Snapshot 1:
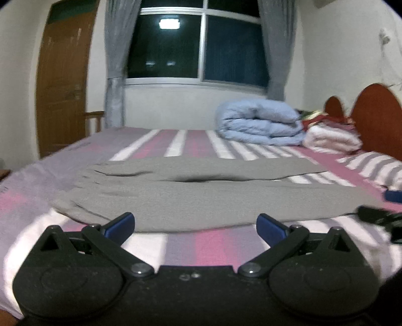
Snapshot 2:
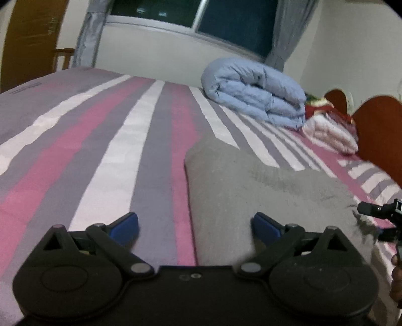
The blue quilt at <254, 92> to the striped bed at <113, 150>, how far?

approx. 74.6 centimeters

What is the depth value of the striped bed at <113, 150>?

approx. 25.8 centimeters

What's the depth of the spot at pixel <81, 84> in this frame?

approx. 55.0 centimeters

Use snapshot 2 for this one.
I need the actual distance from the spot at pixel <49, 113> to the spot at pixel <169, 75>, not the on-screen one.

approx. 138.1 centimeters

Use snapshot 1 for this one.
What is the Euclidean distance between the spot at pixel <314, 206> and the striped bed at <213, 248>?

approx. 27.5 centimeters

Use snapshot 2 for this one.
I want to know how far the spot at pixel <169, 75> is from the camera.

approx. 148.6 centimeters

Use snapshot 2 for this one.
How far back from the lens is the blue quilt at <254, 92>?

approx. 79.5 centimeters

